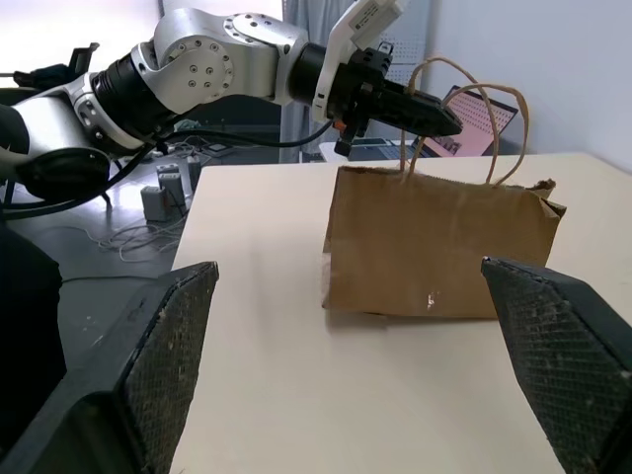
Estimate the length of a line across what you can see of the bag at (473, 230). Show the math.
Actual span ≈ 19.8 cm
Edges: (326, 228), (554, 232)
Span in the image = sqrt((554 - 326)^2 + (232 - 228)^2) = 228 px
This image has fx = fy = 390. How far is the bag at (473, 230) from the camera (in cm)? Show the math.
Depth = focal length * actual span / span in the image = 390 * 19.8 / 228 = 33.9 cm
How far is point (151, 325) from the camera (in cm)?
6.6
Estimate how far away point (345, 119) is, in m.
0.309
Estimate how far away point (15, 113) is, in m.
0.286
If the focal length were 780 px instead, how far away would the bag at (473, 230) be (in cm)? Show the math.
Depth = focal length * actual span / span in the image = 780 * 19.8 / 228 = 67.7 cm
